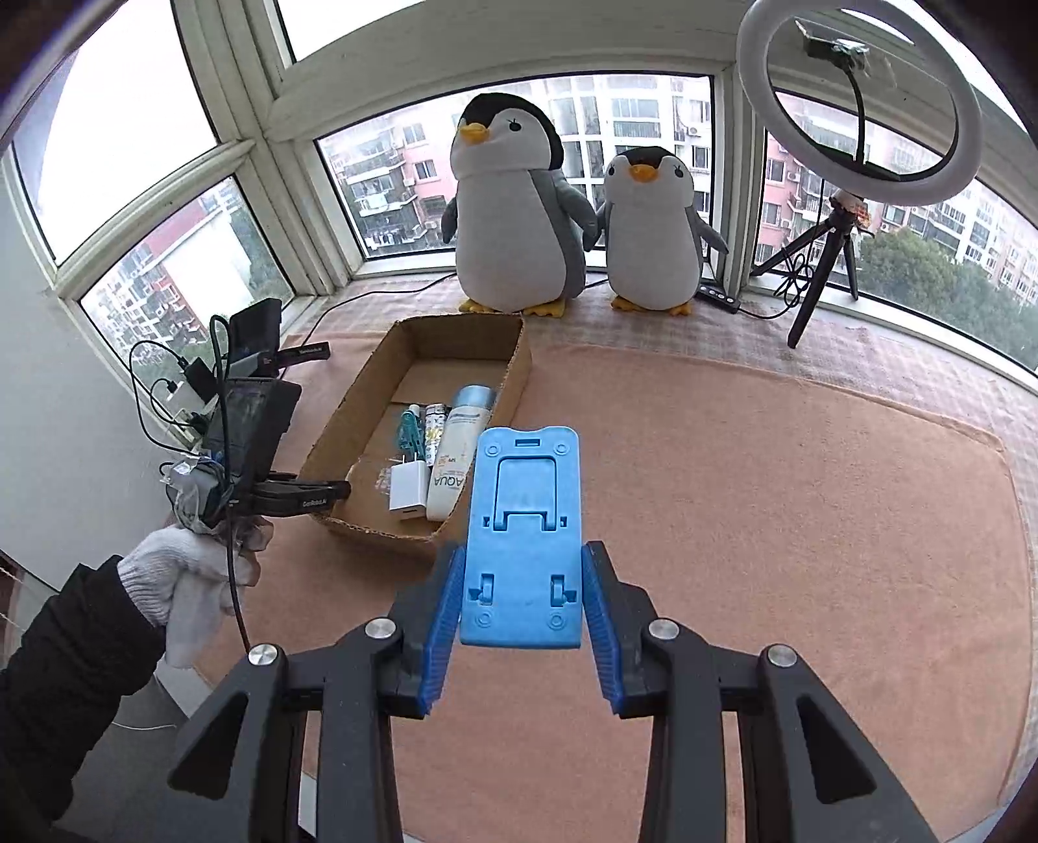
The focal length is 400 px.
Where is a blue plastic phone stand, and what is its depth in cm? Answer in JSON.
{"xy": [522, 531], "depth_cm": 12.0}
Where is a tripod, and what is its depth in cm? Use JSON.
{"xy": [833, 246], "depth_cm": 32.7}
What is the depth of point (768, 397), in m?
0.376
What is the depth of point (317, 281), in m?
0.673
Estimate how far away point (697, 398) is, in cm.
39.1
